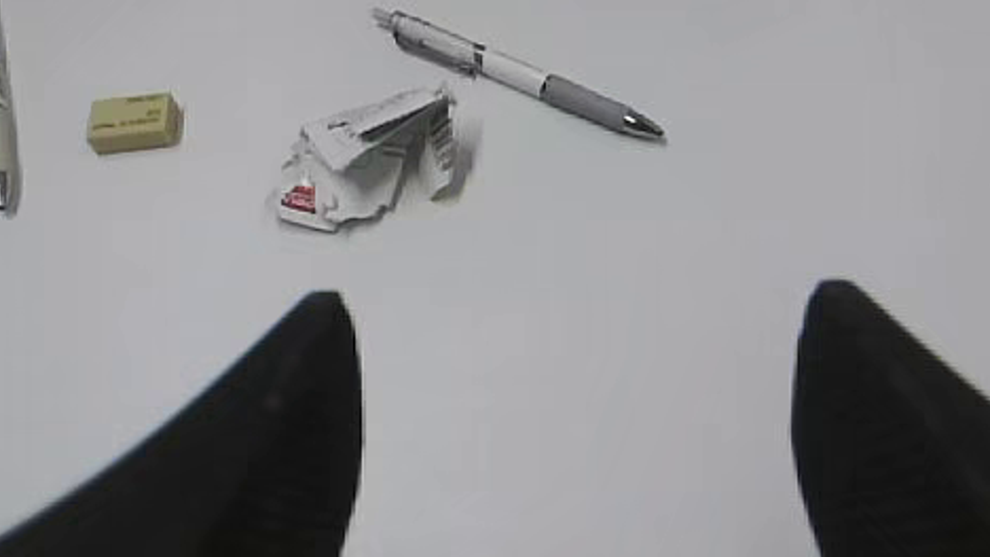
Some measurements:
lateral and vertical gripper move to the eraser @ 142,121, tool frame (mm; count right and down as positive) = (-173, 94)
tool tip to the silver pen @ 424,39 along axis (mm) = 334
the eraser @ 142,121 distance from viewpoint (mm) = 427
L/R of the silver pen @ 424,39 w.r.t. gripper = left
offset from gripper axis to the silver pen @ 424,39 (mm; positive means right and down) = (-62, 71)
